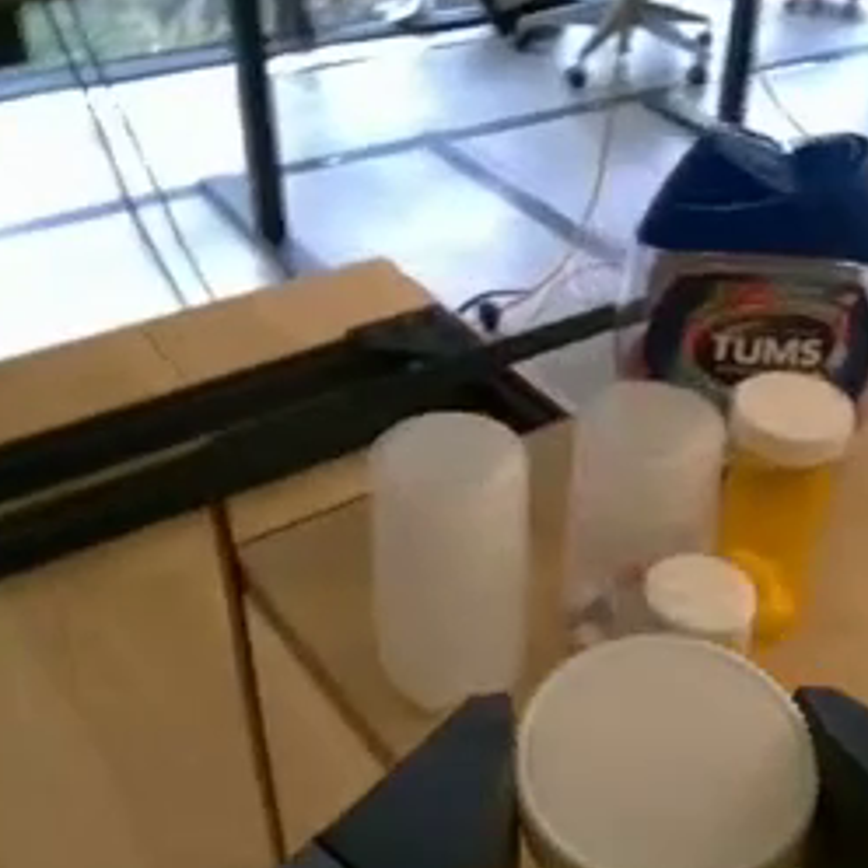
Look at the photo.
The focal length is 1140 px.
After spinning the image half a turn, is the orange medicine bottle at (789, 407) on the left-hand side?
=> Yes.
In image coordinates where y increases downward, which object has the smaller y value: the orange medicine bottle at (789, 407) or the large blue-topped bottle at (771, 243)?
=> The large blue-topped bottle.
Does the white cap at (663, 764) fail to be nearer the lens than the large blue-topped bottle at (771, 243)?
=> No.
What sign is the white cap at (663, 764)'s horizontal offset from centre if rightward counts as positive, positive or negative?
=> Positive.
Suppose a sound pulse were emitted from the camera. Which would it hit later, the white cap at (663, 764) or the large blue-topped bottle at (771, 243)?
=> The large blue-topped bottle.
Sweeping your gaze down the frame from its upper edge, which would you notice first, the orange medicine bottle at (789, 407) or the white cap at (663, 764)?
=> The orange medicine bottle.
